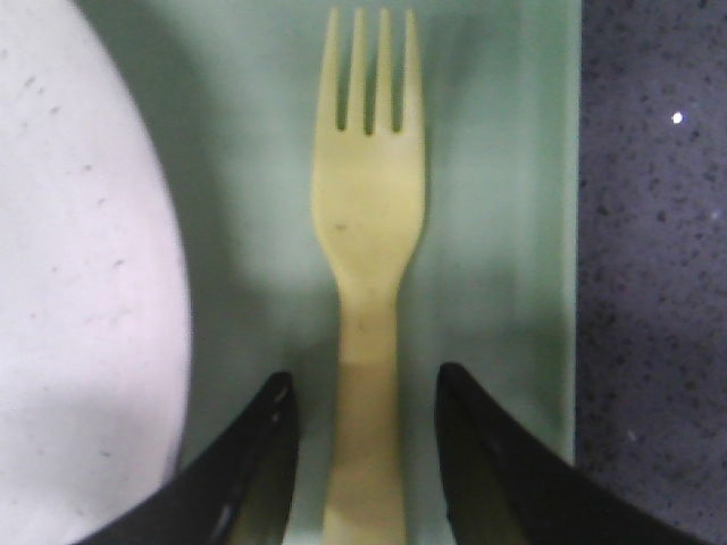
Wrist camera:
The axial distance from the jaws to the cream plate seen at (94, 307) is 1 centimetre.
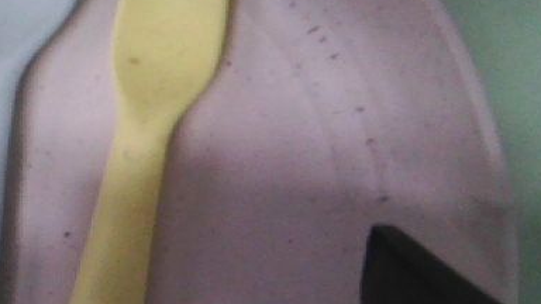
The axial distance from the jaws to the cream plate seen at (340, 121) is 5 centimetres.
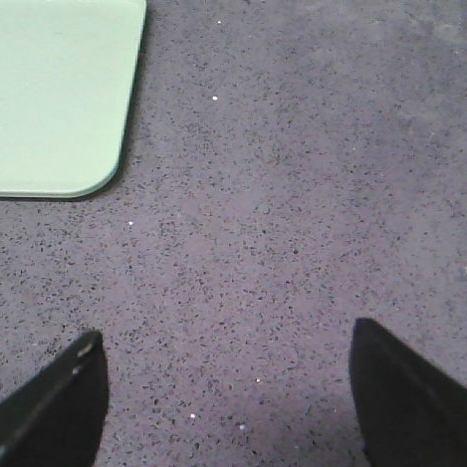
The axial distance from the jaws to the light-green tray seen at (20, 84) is 35 centimetres.
